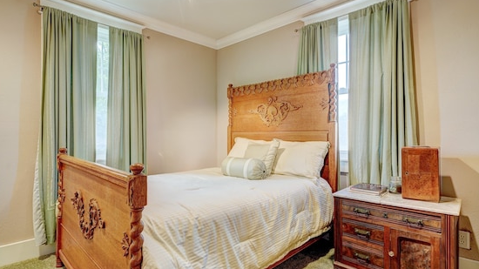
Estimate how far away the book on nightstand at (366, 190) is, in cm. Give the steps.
Edge pixels: (350, 186), (386, 192)
True size ≈ 31.4 cm
Apparent size = √((386 − 350)² + (192 − 186)²) = 36 px
Focal length ≈ 250 px
Distance from the camera = focal length × true size ÷ apparent size = 250 × 31.4 ÷ 36 = 218.1 cm
